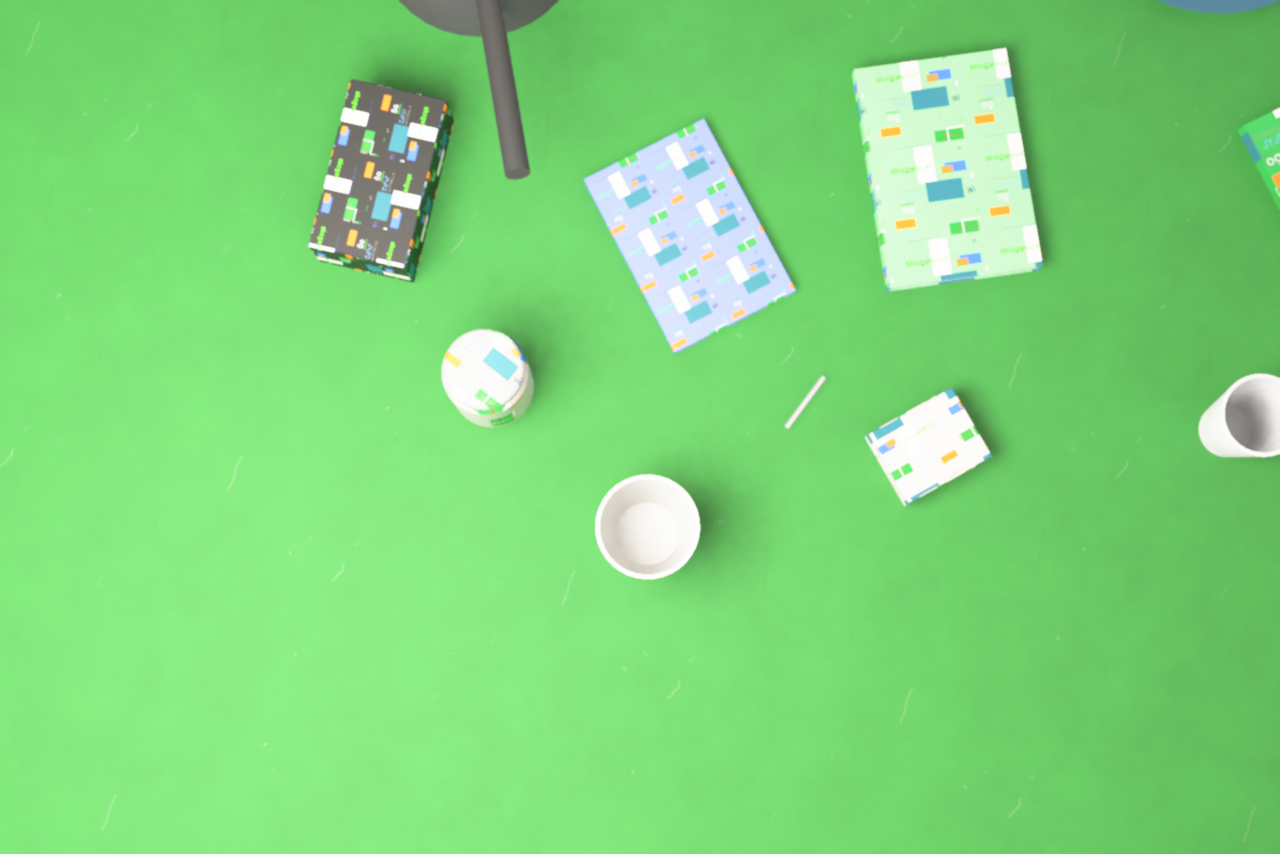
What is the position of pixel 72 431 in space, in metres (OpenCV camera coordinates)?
(-0.512, 0.004, 1.797)

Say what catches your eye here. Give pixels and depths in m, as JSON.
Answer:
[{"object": "box", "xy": [928, 446], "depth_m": 1.766}]

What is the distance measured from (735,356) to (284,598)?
0.459m

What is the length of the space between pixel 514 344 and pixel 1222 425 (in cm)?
60.5

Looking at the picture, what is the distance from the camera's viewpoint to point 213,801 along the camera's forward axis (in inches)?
69.14

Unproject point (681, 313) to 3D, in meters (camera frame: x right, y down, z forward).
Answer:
(0.038, -0.103, 1.800)

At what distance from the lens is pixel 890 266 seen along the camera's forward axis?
1.797 meters

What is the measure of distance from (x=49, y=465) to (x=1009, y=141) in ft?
3.006

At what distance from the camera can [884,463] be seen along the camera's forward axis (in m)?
1.769

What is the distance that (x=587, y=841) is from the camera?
1.752 m

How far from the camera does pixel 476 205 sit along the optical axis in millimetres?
1822

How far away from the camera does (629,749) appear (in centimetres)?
176.1

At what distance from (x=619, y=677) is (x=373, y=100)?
556mm

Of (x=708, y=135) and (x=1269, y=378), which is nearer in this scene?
(x=1269, y=378)

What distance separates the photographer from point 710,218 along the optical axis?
1811 millimetres

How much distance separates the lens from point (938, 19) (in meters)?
1.843

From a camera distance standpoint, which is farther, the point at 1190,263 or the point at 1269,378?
the point at 1190,263

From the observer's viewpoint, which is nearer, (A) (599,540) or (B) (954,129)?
(A) (599,540)
